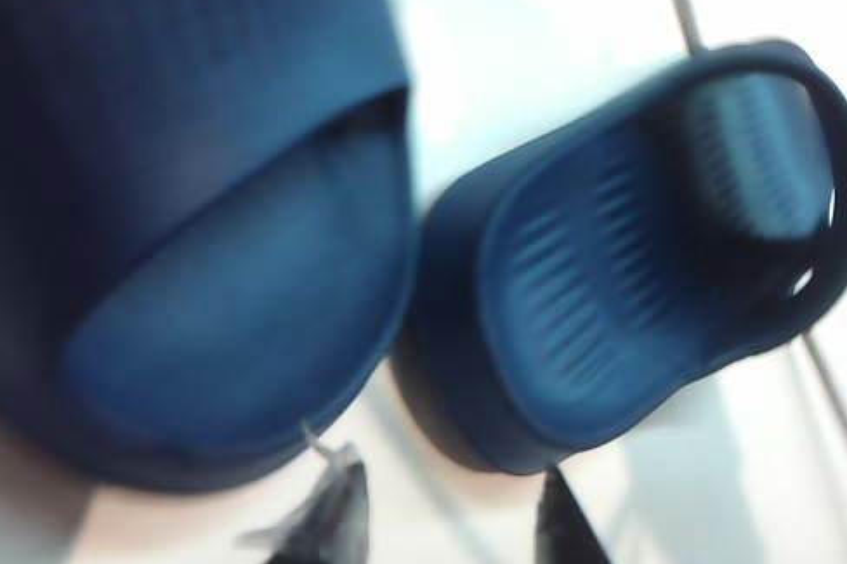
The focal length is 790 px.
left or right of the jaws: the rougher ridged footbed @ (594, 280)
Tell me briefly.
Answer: Should be right.
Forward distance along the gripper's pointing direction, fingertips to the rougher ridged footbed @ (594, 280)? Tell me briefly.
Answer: It's 14.1 cm.
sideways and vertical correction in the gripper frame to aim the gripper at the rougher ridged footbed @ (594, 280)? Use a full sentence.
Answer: It's 2.9 cm to the right and 7.2 cm down in the gripper's frame.
